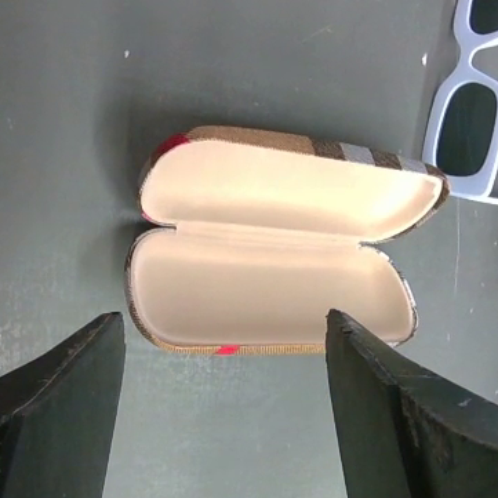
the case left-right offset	2.5 cm right
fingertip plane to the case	11.2 cm
